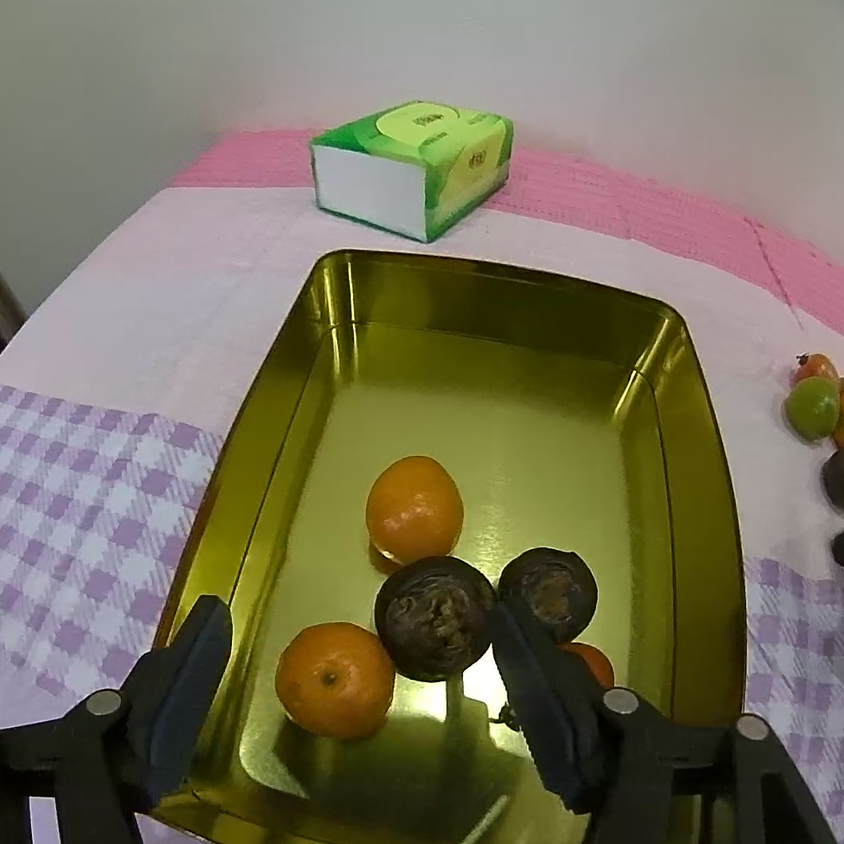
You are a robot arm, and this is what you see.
Q1. Would the gripper, opening to 4 inches, be too small for the dark round fruit seen at column 433, row 606?
A1. No.

Q2. Horizontally in the photo, is the path from the gold tin tray seen at column 561, row 398 to the dark round fruit seen at column 433, row 606 to the right or to the left?
A2. Left.

Q3. The dark round fruit seen at column 433, row 606 is fixed in place. Closer to the camera or farther from it: which way does the gold tin tray seen at column 561, row 398 have to go to reach it?
A3. Closer.

Q4. To land on the dark round fruit seen at column 433, row 606, should the gold tin tray seen at column 561, row 398 move up or down on screen?
A4. Down.

